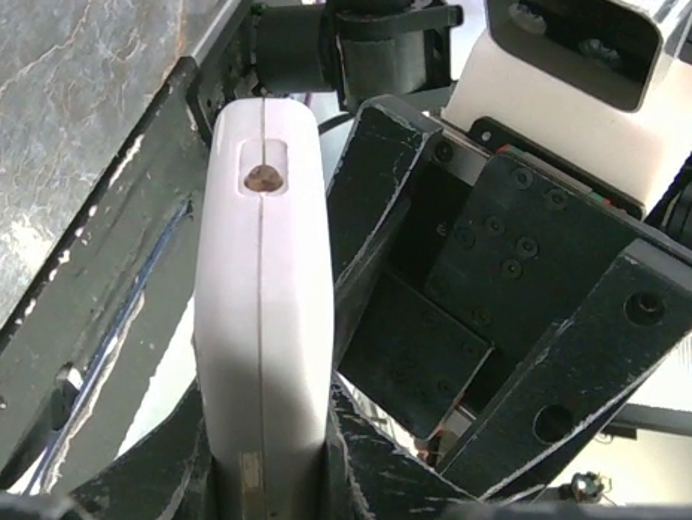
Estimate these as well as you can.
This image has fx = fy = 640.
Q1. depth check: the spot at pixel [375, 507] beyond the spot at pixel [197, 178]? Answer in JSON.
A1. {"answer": false}

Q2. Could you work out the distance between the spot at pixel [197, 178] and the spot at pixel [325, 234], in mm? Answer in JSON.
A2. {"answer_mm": 366}

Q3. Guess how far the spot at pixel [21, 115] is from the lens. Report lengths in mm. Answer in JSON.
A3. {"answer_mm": 282}

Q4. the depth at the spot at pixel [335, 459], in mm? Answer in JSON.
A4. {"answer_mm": 87}

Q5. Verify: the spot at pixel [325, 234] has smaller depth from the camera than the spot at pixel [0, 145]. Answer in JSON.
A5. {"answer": true}

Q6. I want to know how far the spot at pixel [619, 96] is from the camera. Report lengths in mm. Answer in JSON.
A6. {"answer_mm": 162}

